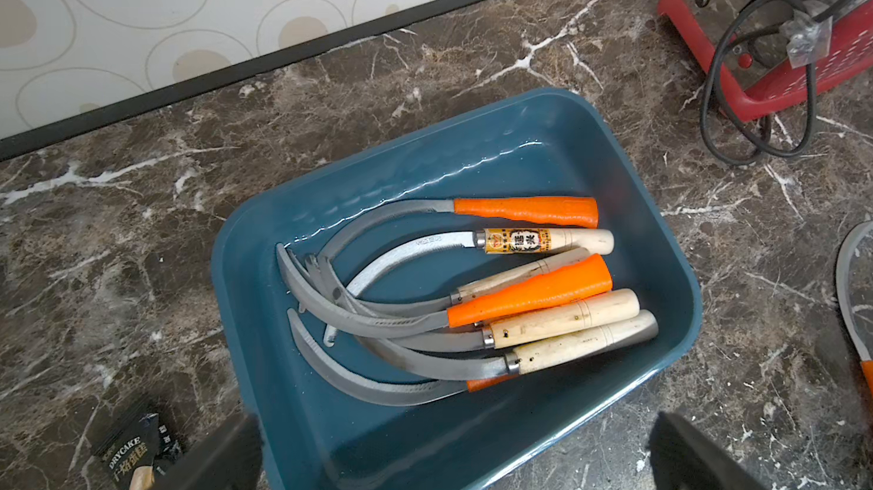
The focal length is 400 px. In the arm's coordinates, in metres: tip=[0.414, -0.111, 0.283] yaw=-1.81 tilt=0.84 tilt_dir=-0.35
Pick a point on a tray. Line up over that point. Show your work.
Tray: at (369, 469)
Spot straight below the gripper: (421, 386)
Offset right in the image ~ -0.040 m
Offset up in the image ~ -0.057 m
Image right, in the arm's axes = (cos(yaw), sin(yaw)) = (cos(-1.81), sin(-1.81)) = (-0.237, -0.972)
Image up, in the arm's axes = (-sin(yaw), cos(yaw)) = (0.972, -0.237)
Move = offset right * image right + offset up * image up = -0.040 * (-0.237, -0.972) + (-0.057) * (0.972, -0.237) = (-0.046, 0.052) m
Target = tip + move = (0.414, -0.111) + (-0.046, 0.052) = (0.368, -0.059) m
Distance to move = sqrt((-0.046)**2 + 0.052**2) = 0.069 m
Lined up to begin with (within 0.02 m)? 0.069 >= 0.02, so no
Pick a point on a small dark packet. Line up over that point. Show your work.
Small dark packet: at (140, 449)
Spot straight below the gripper: (421, 386)
Offset right in the image ~ -0.205 m
Offset up in the image ~ -0.038 m
Image right, in the arm's axes = (cos(yaw), sin(yaw)) = (cos(-1.81), sin(-1.81)) = (-0.237, -0.972)
Image up, in the arm's axes = (-sin(yaw), cos(yaw)) = (0.972, -0.237)
Move = offset right * image right + offset up * image up = -0.205 * (-0.237, -0.972) + (-0.038) * (0.972, -0.237) = (0.012, 0.208) m
Target = tip + move = (0.414, -0.111) + (0.012, 0.208) = (0.426, 0.097) m
Distance to move = sqrt(0.012**2 + 0.208**2) = 0.208 m
Lined up to begin with (within 0.02 m)? 0.208 >= 0.02, so no
